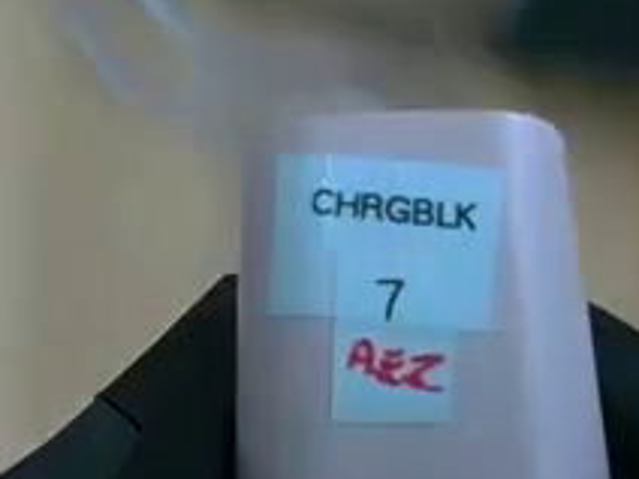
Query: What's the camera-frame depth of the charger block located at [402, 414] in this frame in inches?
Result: 2.8 inches
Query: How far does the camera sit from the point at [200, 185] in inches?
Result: 10.5 inches
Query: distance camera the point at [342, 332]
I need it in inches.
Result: 2.8 inches
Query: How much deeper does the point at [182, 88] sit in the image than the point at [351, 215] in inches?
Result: 7.7 inches
